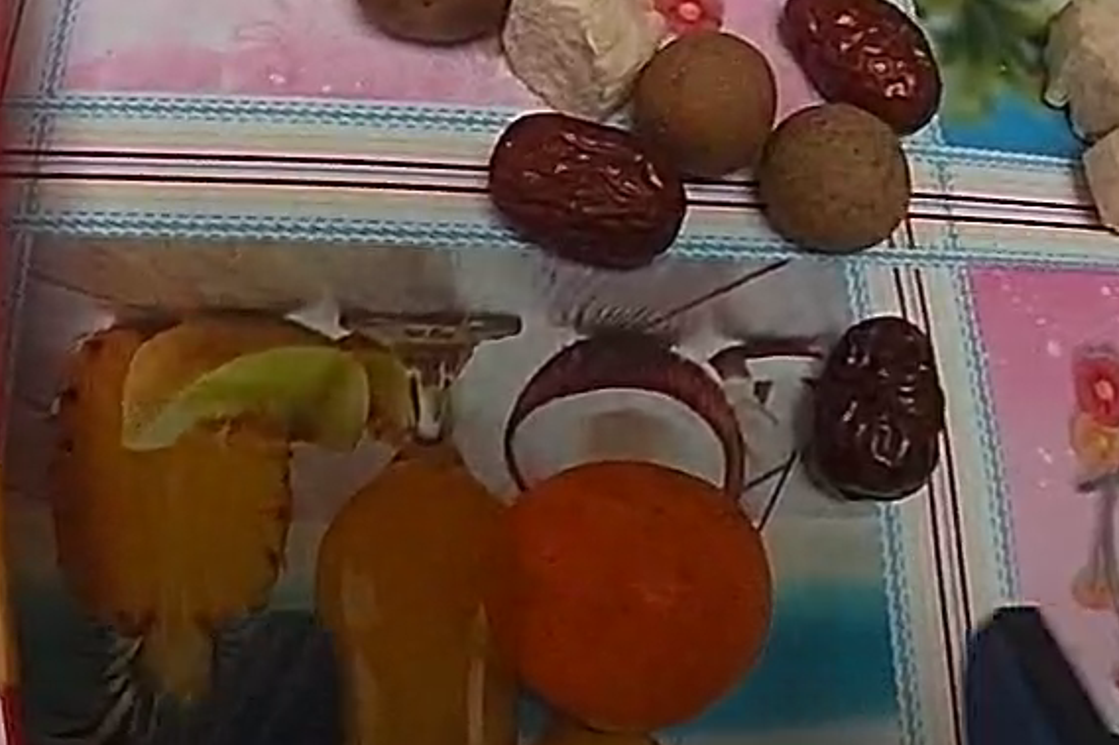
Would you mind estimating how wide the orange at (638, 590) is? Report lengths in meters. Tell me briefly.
Roughly 0.032 m.
